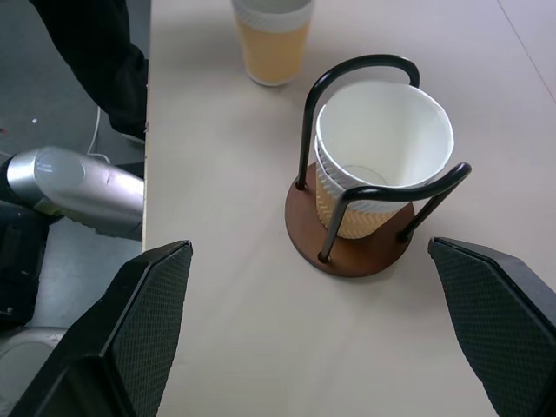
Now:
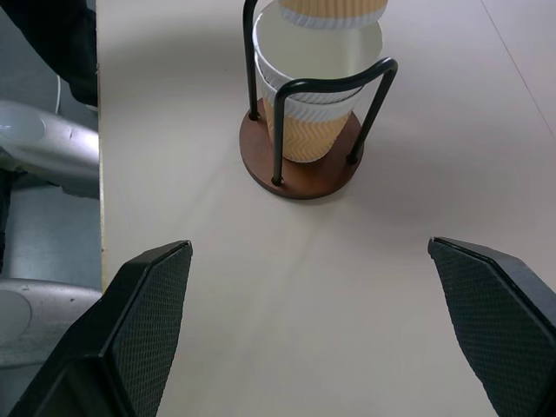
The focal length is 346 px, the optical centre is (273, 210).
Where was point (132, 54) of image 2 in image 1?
[179, 113]
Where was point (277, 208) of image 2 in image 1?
[321, 284]
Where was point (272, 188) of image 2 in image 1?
[317, 264]
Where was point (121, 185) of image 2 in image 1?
hidden
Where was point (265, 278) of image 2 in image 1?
[306, 363]
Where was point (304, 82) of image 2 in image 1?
[372, 189]
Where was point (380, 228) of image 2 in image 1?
[430, 313]
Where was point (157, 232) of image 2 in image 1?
[195, 304]
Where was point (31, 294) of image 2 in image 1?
hidden
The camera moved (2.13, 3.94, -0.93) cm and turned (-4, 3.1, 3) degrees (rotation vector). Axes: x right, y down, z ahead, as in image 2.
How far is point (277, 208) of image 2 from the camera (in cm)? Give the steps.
Match in image 1: (321, 284)
Lens distortion: small
Corrected for the turn = (321, 284) rotated by (4, -3.1, -3) degrees = (305, 257)
Disparity in y = 257 - 208 = 49 px
Pixels from centre = 257 - 210 = 47 px
Depth = (focal length × move down - pixels from centre × move ahead) / disparity = (346 × 3.94 - 47 × (-0.93)) / 49 = (1363.24 - (-43.71)) / 49 = 1406.95 / 49 = 28.7 cm
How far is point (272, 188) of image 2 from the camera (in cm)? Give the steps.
Match in image 1: (317, 264)
Lens distortion: small
Corrected for the turn = (317, 264) rotated by (4, -3.1, -3) degrees = (300, 237)
Disparity in y = 237 - 188 = 49 px
Pixels from centre = 237 - 210 = 27 px
Depth = (focal length × move down - pixels from centre × move ahead) / disparity = (346 × 3.94 - 27 × (-0.93)) / 49 = (1363.24 - (-25.11)) / 49 = 1388.35 / 49 = 28.3 cm
